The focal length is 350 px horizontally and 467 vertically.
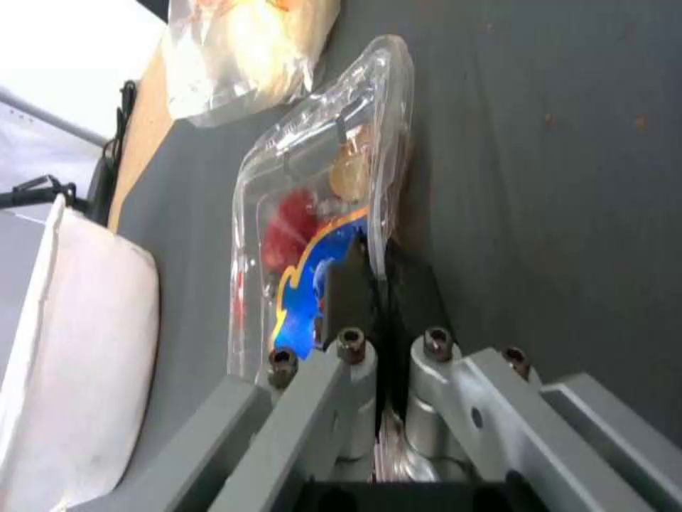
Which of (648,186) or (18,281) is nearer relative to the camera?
(648,186)

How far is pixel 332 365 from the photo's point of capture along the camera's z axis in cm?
8.3

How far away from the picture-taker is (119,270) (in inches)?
12.39

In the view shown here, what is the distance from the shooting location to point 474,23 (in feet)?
0.43

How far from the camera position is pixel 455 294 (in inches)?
4.62

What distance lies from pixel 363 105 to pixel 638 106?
0.306 ft

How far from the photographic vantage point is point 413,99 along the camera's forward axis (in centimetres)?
14.5

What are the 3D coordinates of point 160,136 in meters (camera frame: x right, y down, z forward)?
(-0.247, -0.123, 0.468)

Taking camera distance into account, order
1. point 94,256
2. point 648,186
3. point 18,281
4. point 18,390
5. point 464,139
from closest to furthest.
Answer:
point 648,186 → point 464,139 → point 18,390 → point 94,256 → point 18,281

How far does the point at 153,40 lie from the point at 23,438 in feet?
2.03

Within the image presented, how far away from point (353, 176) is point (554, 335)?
0.283 feet

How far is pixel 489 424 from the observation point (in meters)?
0.07

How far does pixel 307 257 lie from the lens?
0.510ft

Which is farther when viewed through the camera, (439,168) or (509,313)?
(439,168)

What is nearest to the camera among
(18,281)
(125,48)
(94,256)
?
(94,256)

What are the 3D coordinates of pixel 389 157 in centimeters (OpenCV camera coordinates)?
(1.9, -2.9, 13.5)

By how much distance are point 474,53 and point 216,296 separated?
193 mm

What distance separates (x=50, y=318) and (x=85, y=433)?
0.07 m

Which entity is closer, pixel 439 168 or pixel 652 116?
pixel 652 116

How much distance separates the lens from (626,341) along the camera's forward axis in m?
0.08

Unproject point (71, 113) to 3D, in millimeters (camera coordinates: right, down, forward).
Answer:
(-645, -256, 815)

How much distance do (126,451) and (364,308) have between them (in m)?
0.29

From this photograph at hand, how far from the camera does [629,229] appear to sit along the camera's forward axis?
8.7 cm
